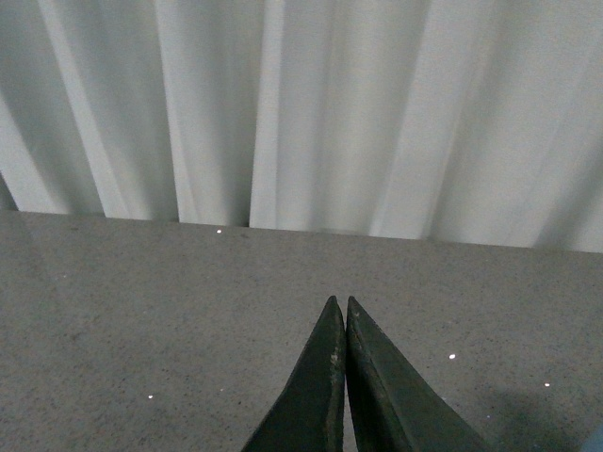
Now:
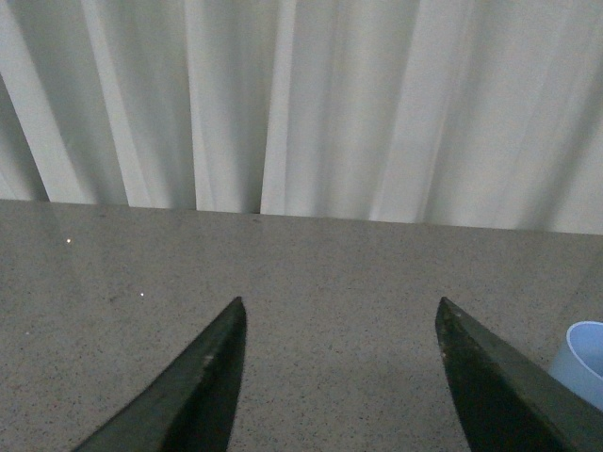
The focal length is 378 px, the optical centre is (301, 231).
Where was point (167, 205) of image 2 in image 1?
[147, 216]
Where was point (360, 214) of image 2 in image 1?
[359, 228]
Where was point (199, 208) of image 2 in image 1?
[182, 220]
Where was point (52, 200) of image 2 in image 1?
[21, 209]
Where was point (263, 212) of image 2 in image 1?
[252, 225]
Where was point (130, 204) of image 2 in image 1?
[106, 215]
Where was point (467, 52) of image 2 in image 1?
[487, 50]
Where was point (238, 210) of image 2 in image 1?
[225, 223]
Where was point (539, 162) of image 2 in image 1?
[563, 175]
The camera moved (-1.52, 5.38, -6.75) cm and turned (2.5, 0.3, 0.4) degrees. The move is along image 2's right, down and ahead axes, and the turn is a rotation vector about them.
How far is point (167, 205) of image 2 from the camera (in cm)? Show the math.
Match in image 1: (147, 216)
Lens distortion: small
Corrected for the turn = (147, 216) rotated by (-2.5, -0.3, -0.4) degrees = (145, 234)
Parallax in y = 234 - 205 = 29 px
Pixels from centre = 234 - 231 = 3 px
Depth = (focal length × move down - pixels from centre × move ahead) / parallax = (378 × 5.38 - 3 × (-6.75)) / 29 = (2033.64 - (-20.25)) / 29 = 2053.89 / 29 = 70.8 cm
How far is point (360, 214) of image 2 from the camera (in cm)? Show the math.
Match in image 1: (359, 228)
Lens distortion: small
Corrected for the turn = (359, 228) rotated by (-2.5, -0.3, -0.4) degrees = (357, 244)
Parallax in y = 244 - 214 = 30 px
Pixels from centre = 244 - 231 = 13 px
Depth = (focal length × move down - pixels from centre × move ahead) / parallax = (378 × 5.38 - 13 × (-6.75)) / 30 = (2033.64 - (-87.75)) / 30 = 2121.39 / 30 = 70.7 cm
